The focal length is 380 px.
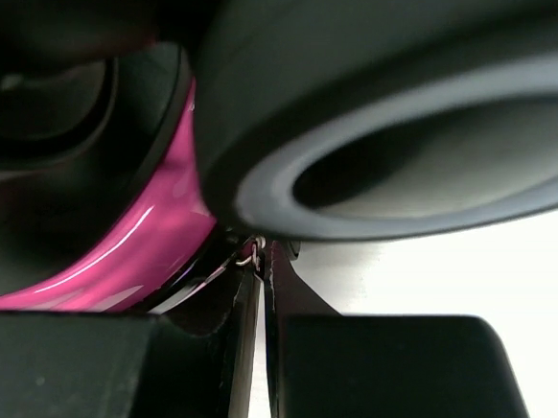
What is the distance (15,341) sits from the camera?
3.3 centimetres

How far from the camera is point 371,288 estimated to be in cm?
21.1

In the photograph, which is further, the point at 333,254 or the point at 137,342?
the point at 333,254

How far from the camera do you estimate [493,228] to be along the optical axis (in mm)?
203

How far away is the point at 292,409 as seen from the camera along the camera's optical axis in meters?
0.031

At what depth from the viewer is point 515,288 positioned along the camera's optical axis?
19.5 centimetres

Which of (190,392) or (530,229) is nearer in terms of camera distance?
(190,392)

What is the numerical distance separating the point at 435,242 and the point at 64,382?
207 millimetres

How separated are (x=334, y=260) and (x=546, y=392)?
0.122 meters

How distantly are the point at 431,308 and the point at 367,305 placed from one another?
1.34 inches

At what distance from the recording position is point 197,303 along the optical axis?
86 millimetres

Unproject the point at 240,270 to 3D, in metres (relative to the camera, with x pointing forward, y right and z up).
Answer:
(0.112, -0.012, -0.018)

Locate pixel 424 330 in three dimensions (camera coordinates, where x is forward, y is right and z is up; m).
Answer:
(0.034, 0.013, -0.011)

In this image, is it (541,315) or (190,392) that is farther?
(541,315)

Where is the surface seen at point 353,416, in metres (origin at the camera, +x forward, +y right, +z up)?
(0.030, 0.006, -0.016)

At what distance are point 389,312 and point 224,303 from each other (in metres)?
0.145

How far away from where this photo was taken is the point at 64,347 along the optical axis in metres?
0.032

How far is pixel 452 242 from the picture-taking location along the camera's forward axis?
8.14 inches

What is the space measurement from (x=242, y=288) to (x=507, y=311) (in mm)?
164

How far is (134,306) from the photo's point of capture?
0.118m
